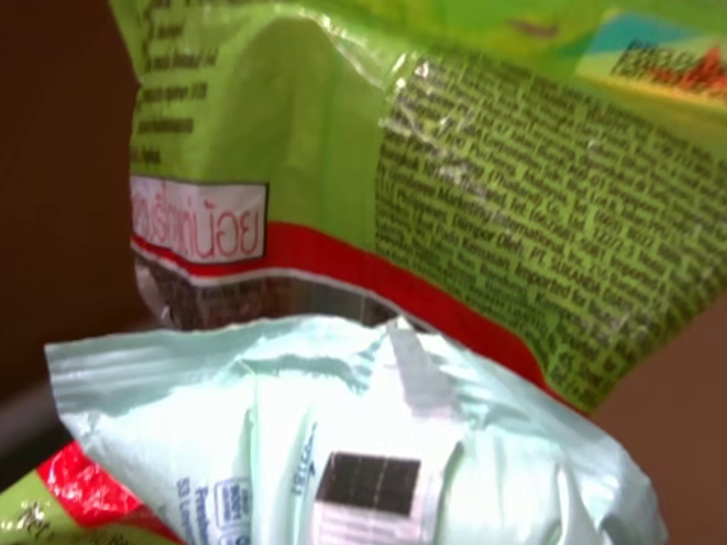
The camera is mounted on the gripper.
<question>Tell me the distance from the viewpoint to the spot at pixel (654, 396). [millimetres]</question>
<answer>approximately 511 millimetres</answer>
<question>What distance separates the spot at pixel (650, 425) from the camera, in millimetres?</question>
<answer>approximately 526 millimetres</answer>
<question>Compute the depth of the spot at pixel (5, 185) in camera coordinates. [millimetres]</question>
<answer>approximately 470 millimetres</answer>
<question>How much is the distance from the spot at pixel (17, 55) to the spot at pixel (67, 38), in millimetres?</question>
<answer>approximately 44 millimetres</answer>
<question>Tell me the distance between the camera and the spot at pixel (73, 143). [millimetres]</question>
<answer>approximately 494 millimetres</answer>
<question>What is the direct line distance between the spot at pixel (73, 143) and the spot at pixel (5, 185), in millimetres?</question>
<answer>approximately 72 millimetres</answer>
